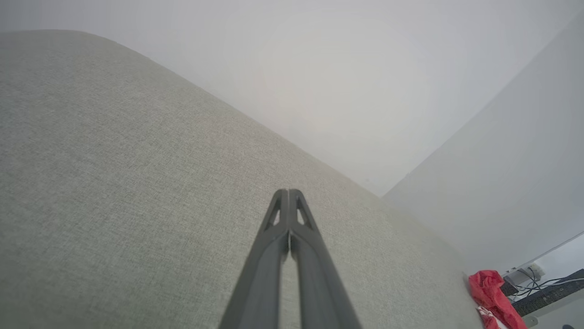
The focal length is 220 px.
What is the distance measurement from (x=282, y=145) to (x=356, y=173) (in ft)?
1.420

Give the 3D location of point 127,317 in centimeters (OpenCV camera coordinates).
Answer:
(-10.9, 10.6, 14.4)

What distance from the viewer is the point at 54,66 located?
0.872 ft

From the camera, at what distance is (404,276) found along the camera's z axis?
0.336m

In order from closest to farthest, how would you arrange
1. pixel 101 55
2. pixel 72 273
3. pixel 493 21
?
1. pixel 72 273
2. pixel 101 55
3. pixel 493 21

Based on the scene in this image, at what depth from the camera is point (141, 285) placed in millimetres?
159

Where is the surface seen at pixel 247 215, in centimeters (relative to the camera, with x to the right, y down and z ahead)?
(-4.9, 6.4, 25.0)

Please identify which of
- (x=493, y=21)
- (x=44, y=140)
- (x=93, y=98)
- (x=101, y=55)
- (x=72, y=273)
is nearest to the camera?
(x=72, y=273)

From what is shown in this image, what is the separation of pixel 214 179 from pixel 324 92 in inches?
18.95

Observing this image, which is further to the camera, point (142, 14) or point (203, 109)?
point (142, 14)

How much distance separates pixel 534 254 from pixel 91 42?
5.524 ft

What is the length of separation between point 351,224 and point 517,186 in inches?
34.54

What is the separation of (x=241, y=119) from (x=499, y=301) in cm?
62.0

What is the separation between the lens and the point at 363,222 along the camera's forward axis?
0.381 m

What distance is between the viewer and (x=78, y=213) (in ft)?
0.539

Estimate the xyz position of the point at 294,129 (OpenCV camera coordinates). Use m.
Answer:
(0.010, -0.090, 0.711)

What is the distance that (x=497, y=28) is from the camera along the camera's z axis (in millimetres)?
529

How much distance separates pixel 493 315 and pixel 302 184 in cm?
45.3

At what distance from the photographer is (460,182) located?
31.63 inches

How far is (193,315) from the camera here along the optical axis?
163mm

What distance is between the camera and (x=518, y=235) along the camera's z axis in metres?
0.909

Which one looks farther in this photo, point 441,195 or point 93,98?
point 441,195
